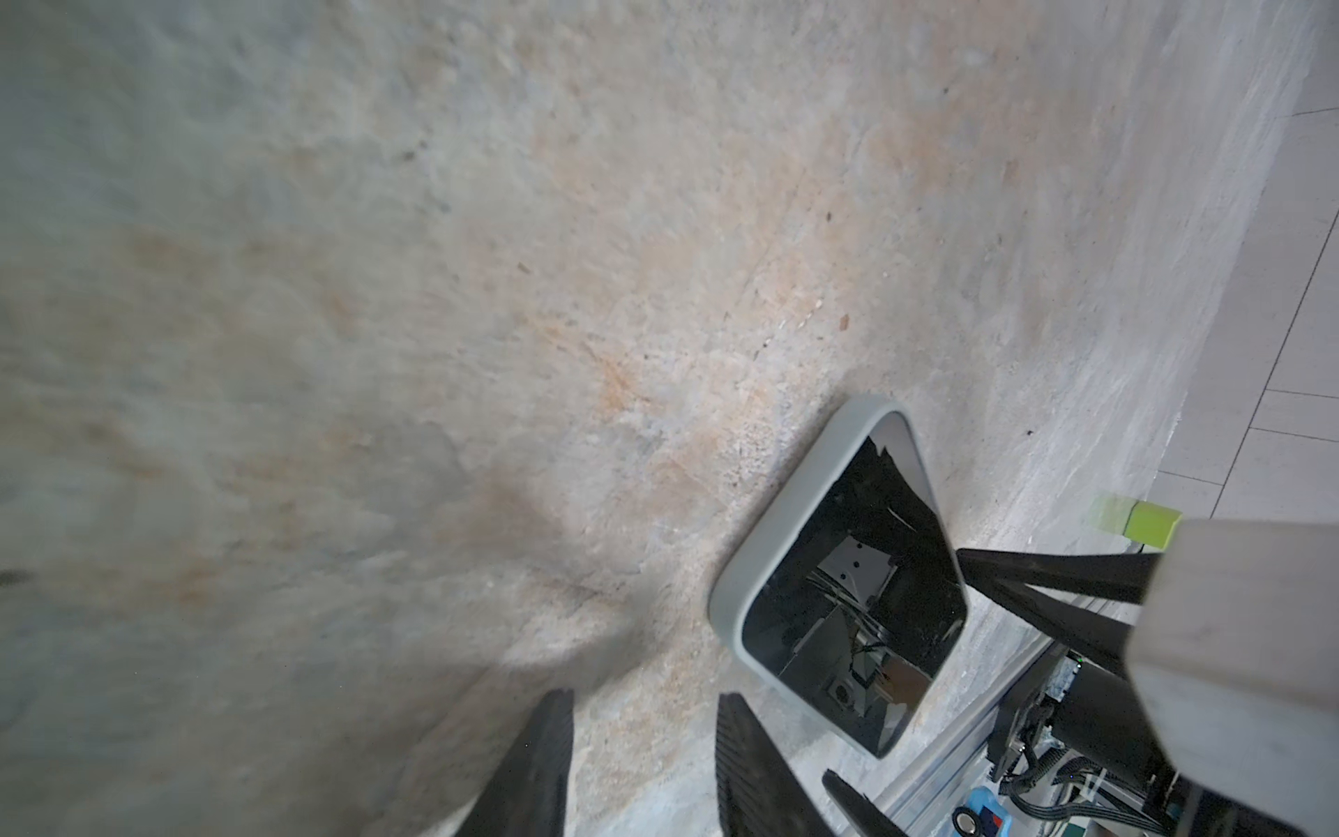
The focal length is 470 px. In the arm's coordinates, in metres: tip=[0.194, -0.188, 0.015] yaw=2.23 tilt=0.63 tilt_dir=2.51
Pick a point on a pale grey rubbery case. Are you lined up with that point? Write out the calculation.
Pale grey rubbery case: pixel (793, 508)
Going straight down, the gripper lands at: (611, 680)
Error right in the picture ≈ 0.048 m
Error up in the picture ≈ 0.028 m
Picture right, in the arm's axes = (cos(yaw), sin(yaw)) = (cos(2.23), sin(2.23)) = (-0.612, 0.790)
Picture up, in the arm's axes = (-sin(yaw), cos(yaw)) = (-0.790, -0.612)
Move = error right * picture right + error up * picture up = 0.048 * (-0.612, 0.790) + 0.028 * (-0.790, -0.612) = (-0.051, 0.021) m
Goal = tip + move = (0.194, -0.188) + (-0.051, 0.021) = (0.143, -0.167) m
Length of the move = sqrt((-0.051)^2 + 0.021^2) = 0.055 m
Lined up (within 0.02 m)? 0.055 >= 0.02, so no
